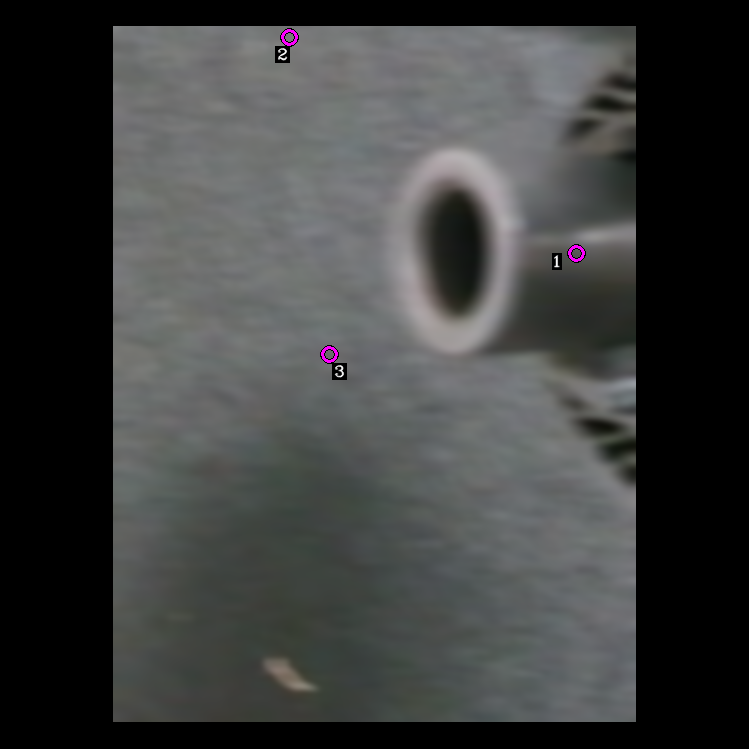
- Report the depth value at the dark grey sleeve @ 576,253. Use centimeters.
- Approx. 10.9cm.
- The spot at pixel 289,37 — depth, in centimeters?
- Approx. 19.6cm.
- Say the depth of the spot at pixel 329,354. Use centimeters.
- Approx. 20.0cm.
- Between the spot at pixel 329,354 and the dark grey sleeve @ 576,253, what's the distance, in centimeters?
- Approx. 9.5cm.
